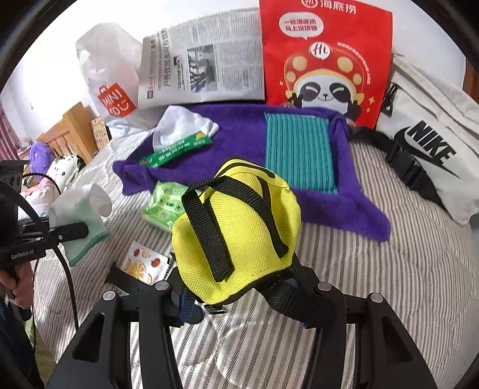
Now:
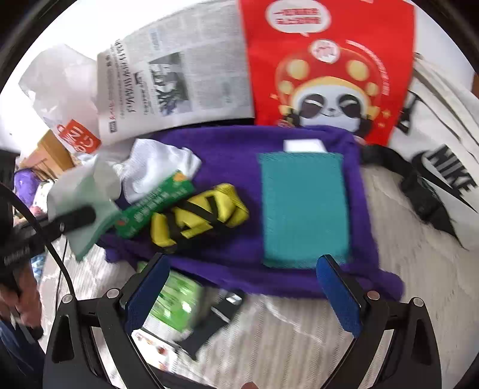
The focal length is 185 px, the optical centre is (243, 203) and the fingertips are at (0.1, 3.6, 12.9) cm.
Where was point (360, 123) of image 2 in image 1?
[348, 106]
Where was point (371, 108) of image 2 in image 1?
[357, 94]
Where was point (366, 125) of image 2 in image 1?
[353, 109]
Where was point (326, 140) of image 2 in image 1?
[320, 118]
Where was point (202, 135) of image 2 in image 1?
[222, 109]
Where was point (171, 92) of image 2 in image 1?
[202, 74]
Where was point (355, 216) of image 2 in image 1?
[340, 166]
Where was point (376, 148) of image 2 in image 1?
[364, 129]
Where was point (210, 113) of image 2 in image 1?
[231, 93]
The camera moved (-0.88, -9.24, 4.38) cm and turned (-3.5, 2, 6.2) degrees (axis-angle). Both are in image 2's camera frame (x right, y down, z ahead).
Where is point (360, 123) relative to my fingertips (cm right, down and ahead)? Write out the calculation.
Match in image 1: (348, 106)
Lens distortion: too large to triangulate
Depth by eye: about 21.3 cm
Right of the camera: about 17.3 cm
Down from the camera: about -11.8 cm
From the fingertips = (right, down, depth) - fingertips = (17.3, -11.8, 21.3) - (0.1, 3.6, 12.9) = (17.2, -15.4, 8.4) cm
Between the fingers? no
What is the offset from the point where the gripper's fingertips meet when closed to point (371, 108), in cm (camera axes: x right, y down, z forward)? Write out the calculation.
Match in image 1: (357, 94)
Lens distortion: too large to triangulate
Depth by eye: about 18.7 cm
Right of the camera: about 18.1 cm
Down from the camera: about -13.4 cm
From the fingertips = (right, down, depth) - fingertips = (18.1, -13.4, 18.7) - (0.1, 3.6, 12.9) = (18.0, -17.0, 5.8) cm
Between the fingers? no
